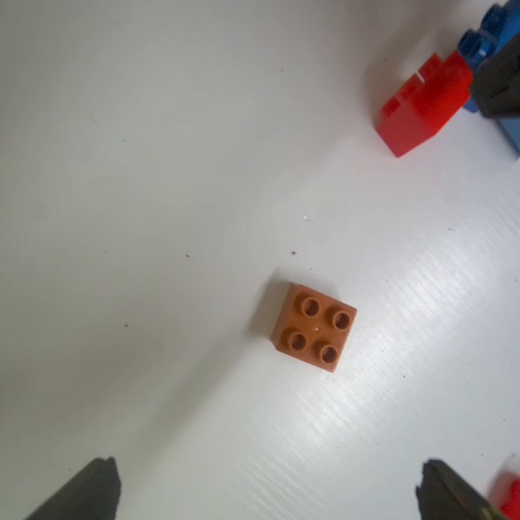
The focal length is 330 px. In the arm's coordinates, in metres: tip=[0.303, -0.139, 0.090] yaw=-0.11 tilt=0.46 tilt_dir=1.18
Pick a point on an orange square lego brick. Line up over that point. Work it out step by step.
Orange square lego brick: pixel (314, 329)
Going straight down, the gripper lands at: (248, 389)
Error right in the image ≈ 0.030 m
Error up in the image ≈ 0.032 m
Image right, in the arm's axes = (cos(yaw), sin(yaw)) = (cos(-0.11), sin(-0.11)) = (0.994, -0.110)
Image up, in the arm's axes = (-sin(yaw), cos(yaw)) = (0.110, 0.994)
Move = error right × image right + error up × image up = 0.030 × (0.994, -0.110) + 0.032 × (0.110, 0.994) = (0.033, 0.029) m
Goal = tip + move = (0.303, -0.139) + (0.033, 0.029) = (0.336, -0.110) m
Length of the move = √(0.033² + 0.029²) = 0.044 m
Already lined up (within 0.02 m)? 0.044 ≥ 0.02, so no
